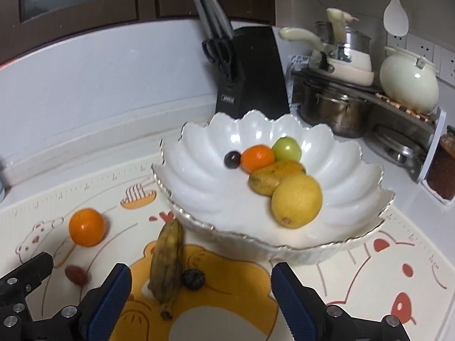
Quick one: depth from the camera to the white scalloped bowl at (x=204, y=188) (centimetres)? About 29.2 cm.
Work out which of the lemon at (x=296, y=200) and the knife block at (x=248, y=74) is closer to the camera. The lemon.
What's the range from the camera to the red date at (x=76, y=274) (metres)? About 0.195 m.
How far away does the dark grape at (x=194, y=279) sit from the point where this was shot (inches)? About 7.5 in.
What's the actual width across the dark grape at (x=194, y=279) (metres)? About 0.021 m.
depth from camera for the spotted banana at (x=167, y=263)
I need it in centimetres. About 19.2 cm.
